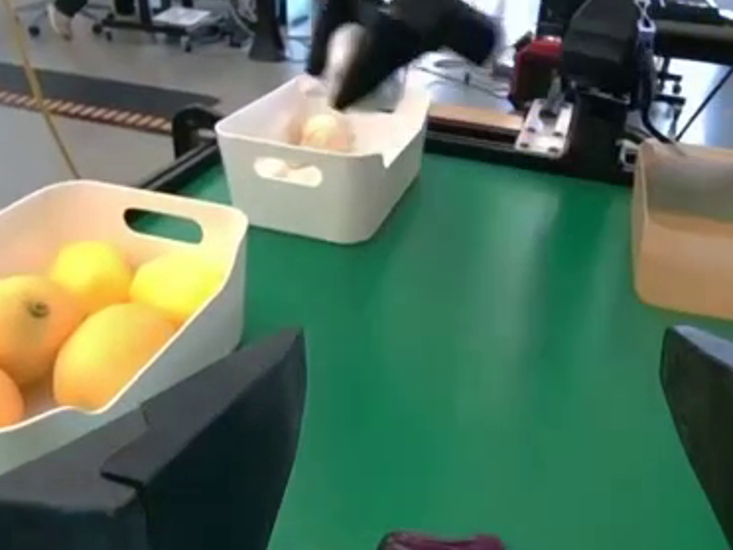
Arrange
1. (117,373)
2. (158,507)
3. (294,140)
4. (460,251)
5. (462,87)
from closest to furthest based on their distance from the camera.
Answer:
1. (158,507)
2. (117,373)
3. (460,251)
4. (294,140)
5. (462,87)

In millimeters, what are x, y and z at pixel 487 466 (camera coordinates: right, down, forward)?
(65, 101, 337)

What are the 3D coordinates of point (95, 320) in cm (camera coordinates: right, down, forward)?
(-13.9, 2.3, 34.4)

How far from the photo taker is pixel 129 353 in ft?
1.090

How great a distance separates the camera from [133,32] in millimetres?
4595

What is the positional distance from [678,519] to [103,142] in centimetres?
305.5

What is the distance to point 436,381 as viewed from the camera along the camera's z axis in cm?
39.2

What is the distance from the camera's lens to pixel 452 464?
1.111 ft

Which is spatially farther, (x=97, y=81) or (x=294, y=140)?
(x=97, y=81)

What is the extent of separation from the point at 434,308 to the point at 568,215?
206mm

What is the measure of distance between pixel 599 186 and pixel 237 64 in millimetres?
3783

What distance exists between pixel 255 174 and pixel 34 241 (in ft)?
0.557

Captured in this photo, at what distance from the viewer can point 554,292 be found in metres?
0.476

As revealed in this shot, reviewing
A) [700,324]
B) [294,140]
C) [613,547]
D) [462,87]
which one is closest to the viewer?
[613,547]

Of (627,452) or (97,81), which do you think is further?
(97,81)

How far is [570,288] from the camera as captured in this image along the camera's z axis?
48.1 cm

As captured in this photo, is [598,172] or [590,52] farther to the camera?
[598,172]

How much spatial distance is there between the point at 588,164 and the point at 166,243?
0.435m

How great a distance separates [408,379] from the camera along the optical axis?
39.4 centimetres

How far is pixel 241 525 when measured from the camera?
0.273ft

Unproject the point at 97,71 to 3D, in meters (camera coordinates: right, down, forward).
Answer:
(-1.551, -1.180, 3.815)

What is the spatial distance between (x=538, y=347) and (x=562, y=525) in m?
0.138

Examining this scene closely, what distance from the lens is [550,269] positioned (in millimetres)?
503
